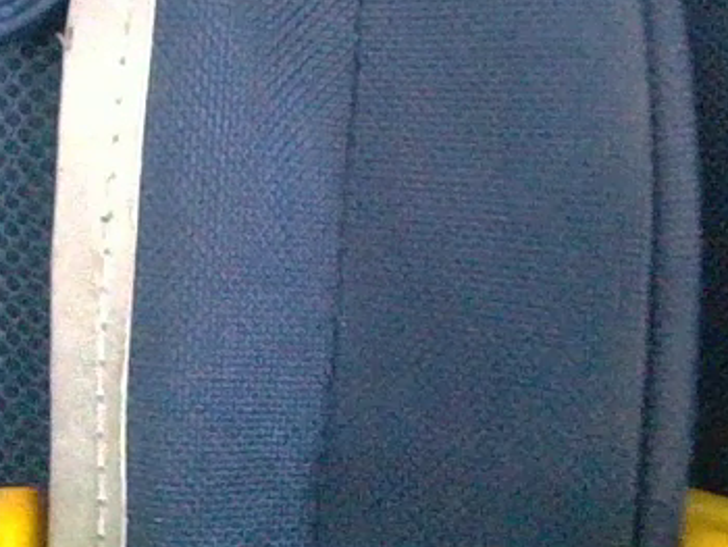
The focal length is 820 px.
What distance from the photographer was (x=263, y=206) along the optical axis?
80 millimetres

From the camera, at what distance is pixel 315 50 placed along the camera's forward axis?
0.082 meters

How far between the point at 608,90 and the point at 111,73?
0.048 m

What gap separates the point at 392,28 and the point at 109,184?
0.108ft

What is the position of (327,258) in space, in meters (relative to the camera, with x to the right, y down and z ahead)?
(-0.004, -0.002, 0.085)

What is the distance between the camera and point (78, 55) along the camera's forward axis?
7.3cm

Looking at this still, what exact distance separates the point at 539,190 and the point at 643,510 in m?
0.034

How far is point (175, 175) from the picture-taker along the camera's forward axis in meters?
0.076

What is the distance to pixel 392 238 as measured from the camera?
85 millimetres

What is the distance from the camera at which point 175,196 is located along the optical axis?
0.076 meters

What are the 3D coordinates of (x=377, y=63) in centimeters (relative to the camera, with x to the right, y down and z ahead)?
(0.1, -2.2, 8.4)

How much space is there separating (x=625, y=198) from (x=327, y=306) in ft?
0.102

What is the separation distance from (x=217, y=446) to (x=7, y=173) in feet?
0.123

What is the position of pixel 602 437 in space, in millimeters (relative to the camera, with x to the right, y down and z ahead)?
(22, 16, 81)

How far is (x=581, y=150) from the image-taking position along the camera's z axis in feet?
0.266

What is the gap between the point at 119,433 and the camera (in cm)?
7.7

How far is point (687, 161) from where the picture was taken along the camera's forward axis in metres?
0.079
